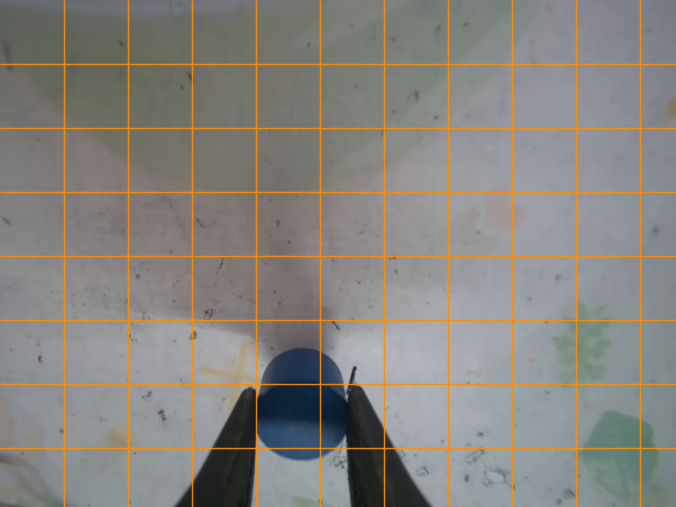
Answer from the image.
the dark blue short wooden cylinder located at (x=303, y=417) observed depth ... 9cm
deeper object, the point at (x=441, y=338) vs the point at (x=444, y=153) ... The point at (x=441, y=338)
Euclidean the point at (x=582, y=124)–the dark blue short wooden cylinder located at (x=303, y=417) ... 13cm
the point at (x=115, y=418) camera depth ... 12cm
